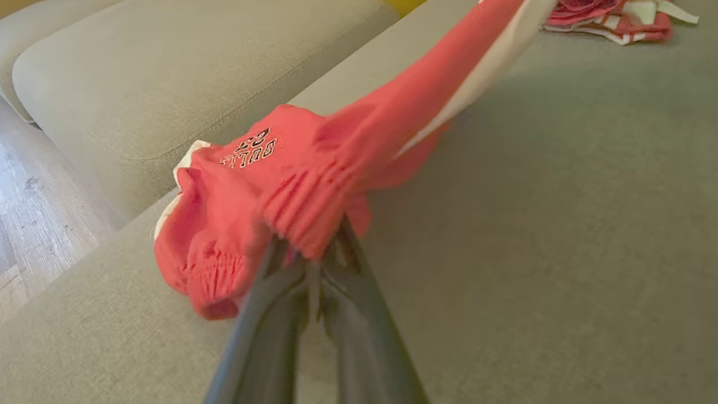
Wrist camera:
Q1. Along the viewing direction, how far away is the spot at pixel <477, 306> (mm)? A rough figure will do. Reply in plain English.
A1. It's 216 mm away.

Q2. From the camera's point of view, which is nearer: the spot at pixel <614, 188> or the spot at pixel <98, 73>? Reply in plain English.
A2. Going with the spot at pixel <614, 188>.

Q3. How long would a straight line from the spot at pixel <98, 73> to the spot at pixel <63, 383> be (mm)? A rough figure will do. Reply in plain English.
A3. Best guess: 683 mm.

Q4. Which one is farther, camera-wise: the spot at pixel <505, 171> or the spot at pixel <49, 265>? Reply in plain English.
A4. The spot at pixel <49, 265> is farther.

